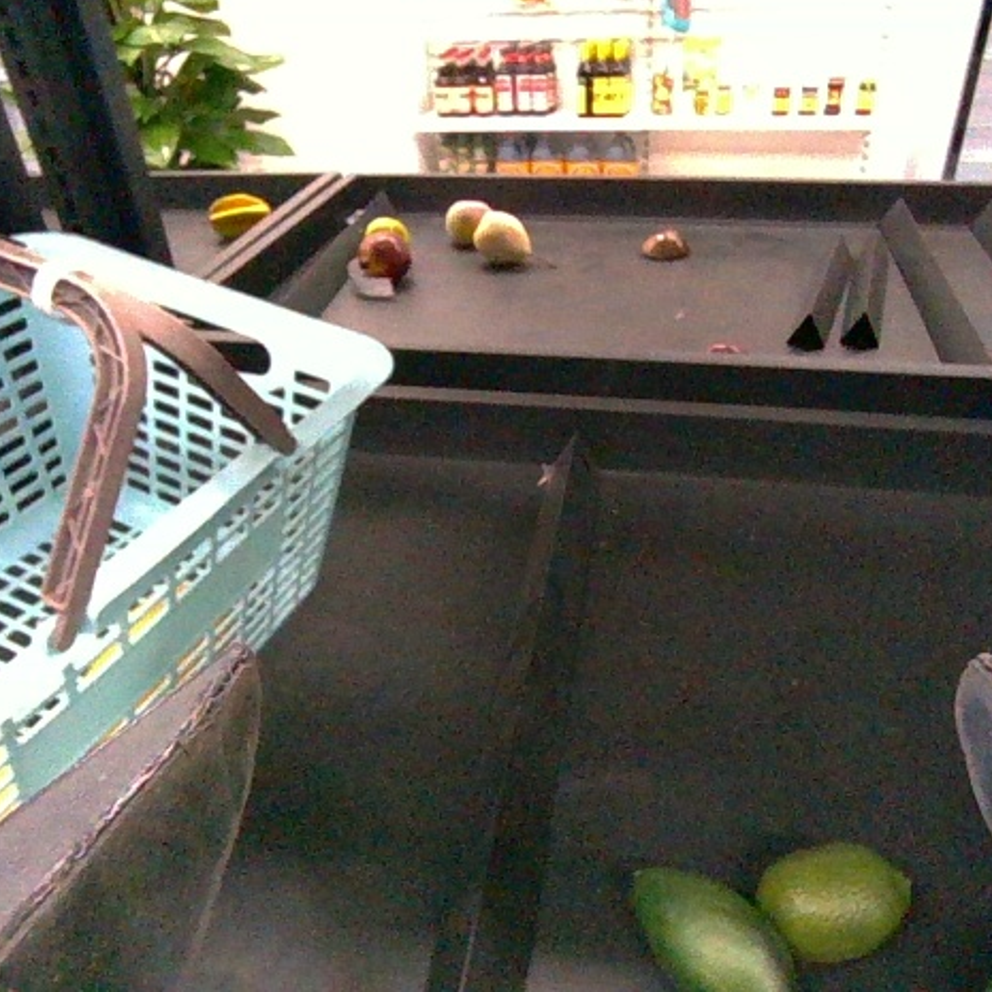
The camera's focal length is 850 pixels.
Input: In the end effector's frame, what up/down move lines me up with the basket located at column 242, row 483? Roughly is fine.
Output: Move 0.12 m down.
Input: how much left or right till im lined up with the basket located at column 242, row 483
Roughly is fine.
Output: For the basket located at column 242, row 483: 0.14 m left.
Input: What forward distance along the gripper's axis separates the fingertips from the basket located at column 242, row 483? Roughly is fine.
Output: 0.25 m along the approach axis.
